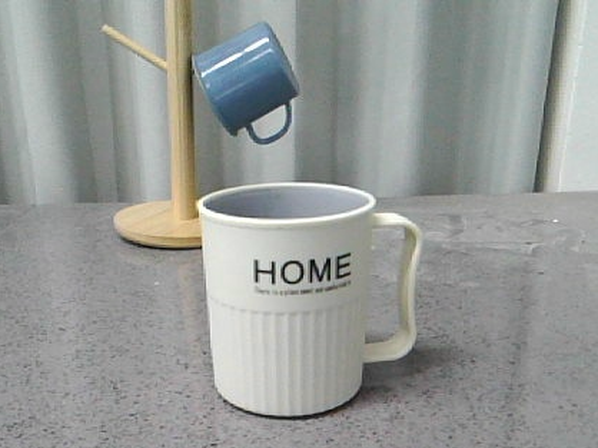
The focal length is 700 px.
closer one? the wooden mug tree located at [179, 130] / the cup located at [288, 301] cup
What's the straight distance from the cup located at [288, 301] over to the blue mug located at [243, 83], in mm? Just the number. 323
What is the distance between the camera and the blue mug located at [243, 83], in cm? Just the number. 56.9
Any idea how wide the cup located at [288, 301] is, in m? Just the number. 0.105
